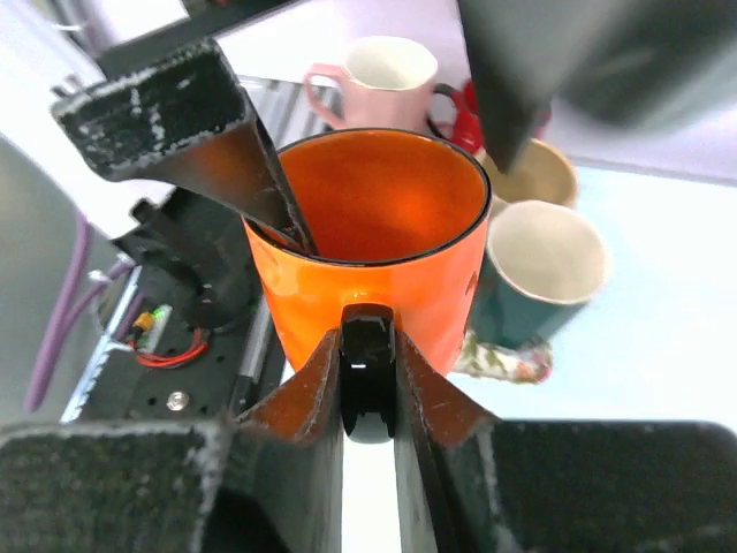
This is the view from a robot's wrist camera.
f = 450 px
What's the depth to the orange mug seen at [369, 287]?
a: 8 centimeters b: 13 centimeters c: 3 centimeters d: 5 centimeters
Answer: b
In terms of distance to the camera, which is greater: the surface at [371, 134] or the surface at [428, 389]?
a: the surface at [371, 134] b: the surface at [428, 389]
Answer: a
I need to know which is nearer the camera, the surface at [128, 33] or the surface at [100, 198].
a: the surface at [100, 198] b: the surface at [128, 33]
Answer: a
The surface at [382, 186] is how far from the camera?
a: 9 centimeters b: 44 centimeters c: 97 centimeters d: 20 centimeters
Answer: d
Distance from camera to the surface at [682, 171]: does it exceed 40 centimeters?
a: Yes b: No
Answer: a
Distance of the surface at [501, 247] relative to the orange mug seen at [369, 287]?
a: 20 centimeters b: 12 centimeters c: 54 centimeters d: 33 centimeters
Answer: a
how far between the surface at [100, 198] and the surface at [382, 186]
a: 26 centimeters b: 41 centimeters c: 17 centimeters
Answer: c
Distance between the surface at [428, 389] and the surface at [371, 134] please
a: 6 centimeters b: 13 centimeters
Answer: b
